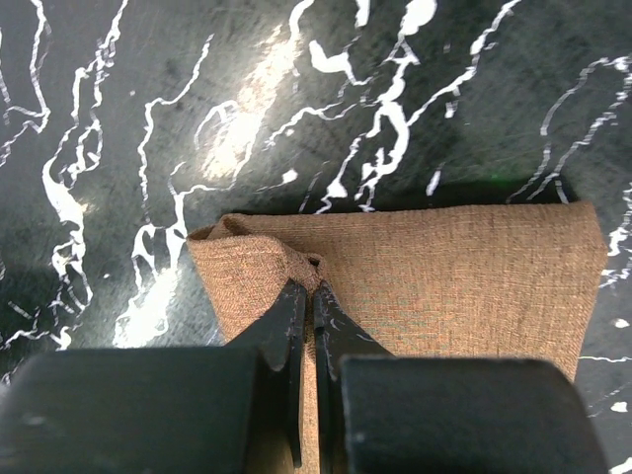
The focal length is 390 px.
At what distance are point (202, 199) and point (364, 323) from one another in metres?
0.094

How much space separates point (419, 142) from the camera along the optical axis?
0.149 meters

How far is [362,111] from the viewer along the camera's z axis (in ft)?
0.485

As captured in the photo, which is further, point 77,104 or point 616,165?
point 77,104

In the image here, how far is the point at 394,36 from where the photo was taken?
5.31 inches

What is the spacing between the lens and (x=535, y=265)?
148 millimetres

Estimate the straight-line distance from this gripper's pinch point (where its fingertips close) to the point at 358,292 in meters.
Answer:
0.029

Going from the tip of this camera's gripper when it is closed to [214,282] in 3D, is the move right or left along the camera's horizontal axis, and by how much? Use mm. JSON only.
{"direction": "left", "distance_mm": 41}

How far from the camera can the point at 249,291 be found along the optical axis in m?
0.157

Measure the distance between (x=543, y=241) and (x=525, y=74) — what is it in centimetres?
6.1

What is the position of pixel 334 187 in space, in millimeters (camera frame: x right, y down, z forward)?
(7, -23, 163)

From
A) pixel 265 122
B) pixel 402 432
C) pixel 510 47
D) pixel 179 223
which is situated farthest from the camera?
pixel 179 223

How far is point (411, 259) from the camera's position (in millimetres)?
160

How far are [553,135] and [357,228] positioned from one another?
0.261 feet

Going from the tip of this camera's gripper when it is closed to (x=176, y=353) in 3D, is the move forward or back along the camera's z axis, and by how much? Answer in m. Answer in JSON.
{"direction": "back", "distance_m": 0.115}

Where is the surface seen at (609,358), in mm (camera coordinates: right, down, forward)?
(131, 53, 171)

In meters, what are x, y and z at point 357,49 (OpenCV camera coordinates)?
(0.015, -0.069, 0.139)

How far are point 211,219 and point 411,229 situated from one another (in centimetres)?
9.2

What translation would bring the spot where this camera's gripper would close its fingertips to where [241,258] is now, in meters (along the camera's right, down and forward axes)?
(-0.028, -0.012, 0.002)

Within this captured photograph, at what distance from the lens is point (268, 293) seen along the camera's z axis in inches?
6.05

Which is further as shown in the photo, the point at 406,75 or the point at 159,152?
the point at 159,152

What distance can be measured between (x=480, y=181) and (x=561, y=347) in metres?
0.078

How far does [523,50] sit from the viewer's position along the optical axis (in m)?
0.129

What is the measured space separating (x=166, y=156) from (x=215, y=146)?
0.083ft

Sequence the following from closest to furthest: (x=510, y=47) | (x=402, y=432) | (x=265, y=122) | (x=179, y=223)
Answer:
(x=402, y=432) < (x=510, y=47) < (x=265, y=122) < (x=179, y=223)

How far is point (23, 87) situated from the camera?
172 millimetres

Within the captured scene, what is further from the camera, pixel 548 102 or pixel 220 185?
pixel 220 185
